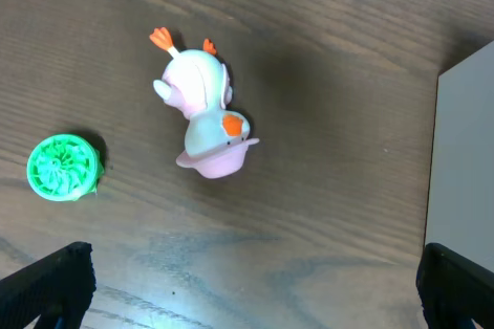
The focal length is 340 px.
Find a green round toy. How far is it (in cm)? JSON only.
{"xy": [65, 171], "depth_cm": 25.7}
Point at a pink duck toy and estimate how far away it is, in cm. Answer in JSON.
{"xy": [193, 88], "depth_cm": 26.1}
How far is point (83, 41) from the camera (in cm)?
31.1
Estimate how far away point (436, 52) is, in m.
0.34
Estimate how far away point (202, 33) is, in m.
0.33
